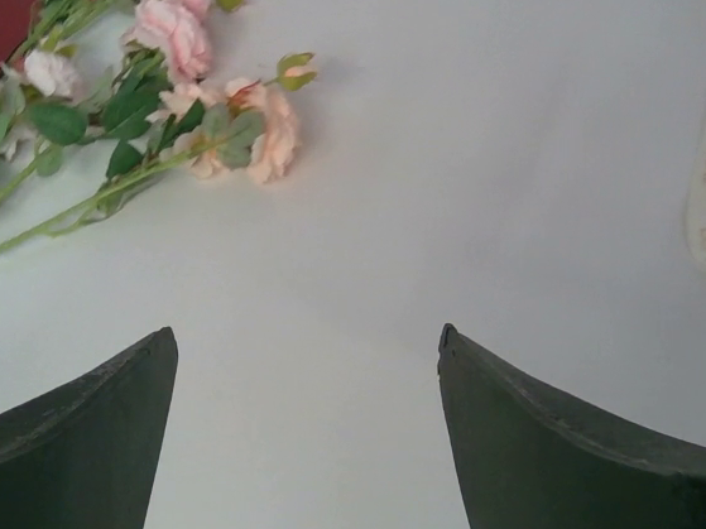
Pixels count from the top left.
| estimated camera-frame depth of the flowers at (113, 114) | 17.5 in. |
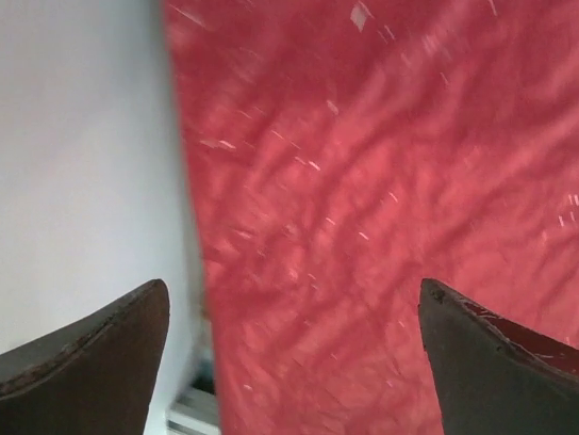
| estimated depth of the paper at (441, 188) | 8.5 in. |
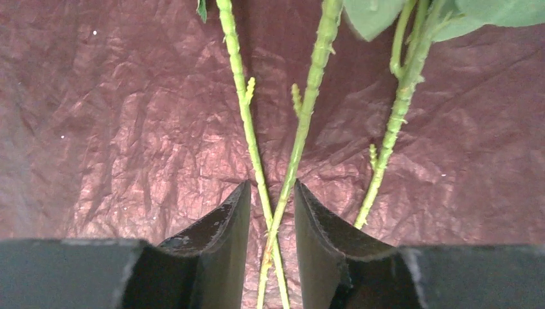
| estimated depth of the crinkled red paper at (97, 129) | 6.7 in. |
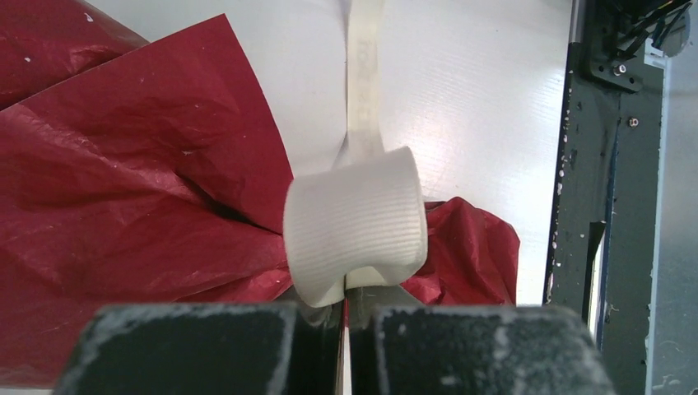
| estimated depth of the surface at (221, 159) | 7.5 in. |
